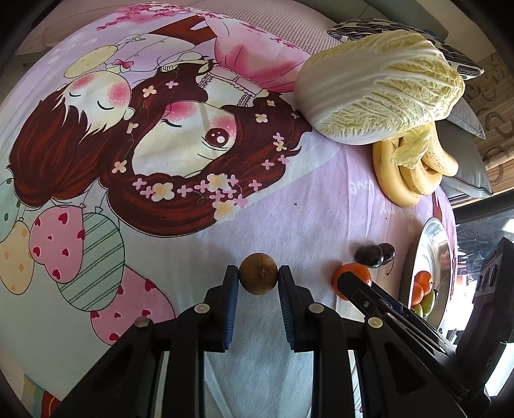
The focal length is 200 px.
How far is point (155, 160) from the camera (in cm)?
15.6
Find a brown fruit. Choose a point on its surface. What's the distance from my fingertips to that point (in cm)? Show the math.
Where the fingertips would meet: at (256, 271), depth: about 13.1 cm
Brown fruit: at (259, 277), depth: about 11.9 cm
Ahead = object depth - fingertip depth = 11.9 - 13.1 = -1.2 cm
Right of the fingertips: about 0.1 cm
Down from the fingertips: about 0.1 cm
Total distance = sqrt(ahead^2 + right^2 + down^2) = sqrt((-1.2)^2 + 0.1^2 + 0.1^2) = 1.2 cm
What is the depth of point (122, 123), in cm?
14.7
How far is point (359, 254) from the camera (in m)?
0.205
